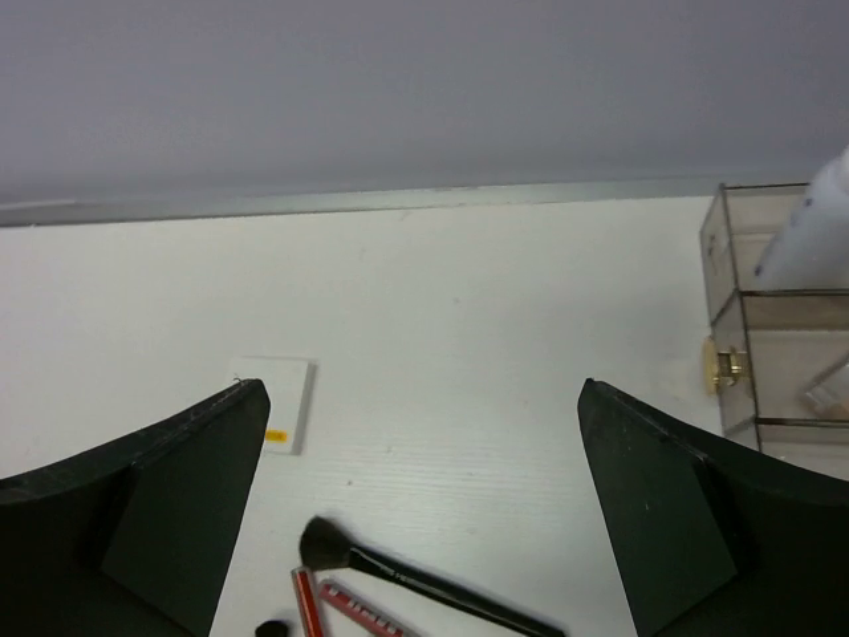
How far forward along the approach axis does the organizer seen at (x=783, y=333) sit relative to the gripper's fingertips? 14.8 cm.
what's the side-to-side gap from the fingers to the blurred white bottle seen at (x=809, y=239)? 21.9 cm to the right.
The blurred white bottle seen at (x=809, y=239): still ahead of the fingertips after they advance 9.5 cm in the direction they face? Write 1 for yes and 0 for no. 1
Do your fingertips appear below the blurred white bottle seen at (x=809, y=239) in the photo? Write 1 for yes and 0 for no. 1.
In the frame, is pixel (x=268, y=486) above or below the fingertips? Below.
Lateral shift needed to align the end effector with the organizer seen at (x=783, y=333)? 25.4 cm to the right.
